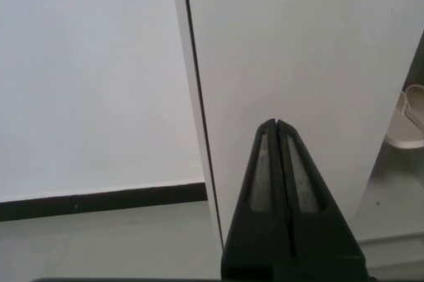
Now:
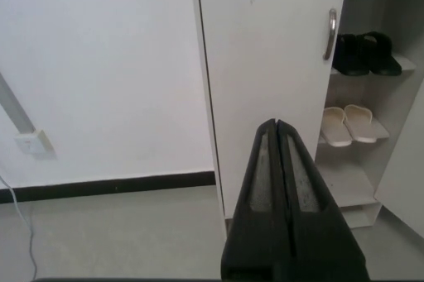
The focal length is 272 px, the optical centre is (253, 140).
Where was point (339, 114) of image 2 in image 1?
[401, 100]
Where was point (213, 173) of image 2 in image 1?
[203, 185]
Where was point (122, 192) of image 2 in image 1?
[83, 212]
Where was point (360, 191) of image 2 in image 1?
[421, 214]
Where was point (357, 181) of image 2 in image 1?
[414, 198]
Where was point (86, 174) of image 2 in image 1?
[29, 188]
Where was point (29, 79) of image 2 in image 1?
out of view
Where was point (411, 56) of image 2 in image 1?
out of view
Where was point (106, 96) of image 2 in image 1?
[40, 74]
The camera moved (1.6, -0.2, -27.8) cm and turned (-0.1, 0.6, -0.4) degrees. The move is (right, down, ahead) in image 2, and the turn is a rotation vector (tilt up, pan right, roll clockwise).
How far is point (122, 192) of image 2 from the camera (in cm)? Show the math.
In image 1: (83, 212)
Lens distortion: small
With the camera's turn undone = (83, 212) rotated by (0.1, -0.6, 0.4) degrees = (79, 211)
Parallax in x = 79 - 122 = -43 px
Pixels from centre = 79 - 253 = -174 px
Depth = (focal length × move right - pixels from centre × move ahead) / parallax = (272 × 1.6 - (-174) × (-27.8)) / (-43) = (435.2 - 4837.2) / (-43) = -4402 / (-43) = 102.4 cm
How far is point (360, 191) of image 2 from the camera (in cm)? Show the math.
In image 1: (421, 214)
Lens distortion: small
With the camera's turn undone = (421, 214) rotated by (0.1, -0.6, 0.4) degrees = (416, 214)
Parallax in x = 416 - 360 = 56 px
Pixels from centre = 416 - 253 = 163 px
Depth = (focal length × move right - pixels from centre × move ahead) / parallax = (272 × 1.6 - 163 × (-27.8)) / 56 = (435.2 - (-4531.4)) / 56 = 4966.6 / 56 = 88.7 cm
